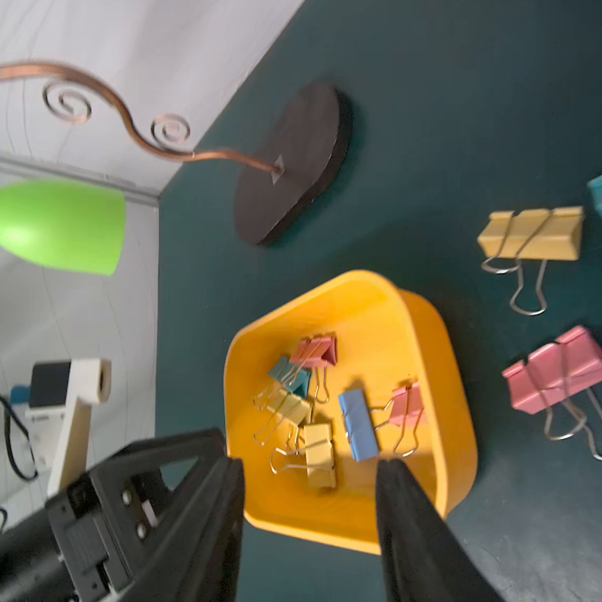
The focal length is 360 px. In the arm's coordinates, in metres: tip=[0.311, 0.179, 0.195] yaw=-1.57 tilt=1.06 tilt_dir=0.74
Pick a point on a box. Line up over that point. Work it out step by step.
Box: at (443, 351)
Going straight down, the gripper lands at: (543, 423)
Offset right in the image ≈ -0.047 m
Offset up in the image ≈ 0.040 m
Image right, in the arm's axes = (cos(yaw), sin(yaw)) = (cos(-1.57), sin(-1.57)) = (0.001, -1.000)
Image up, in the arm's axes = (-sin(yaw), cos(yaw)) = (1.000, 0.001)
Move = offset right × image right + offset up × image up = -0.047 × (0.001, -1.000) + 0.040 × (1.000, 0.001) = (0.040, 0.047) m
Goal = tip + move = (0.311, 0.179) + (0.040, 0.047) = (0.351, 0.226) m
Distance to move = √(0.040² + 0.047²) = 0.062 m
Lined up before the move (within 0.02 m)? 0.062 ≥ 0.02, so no
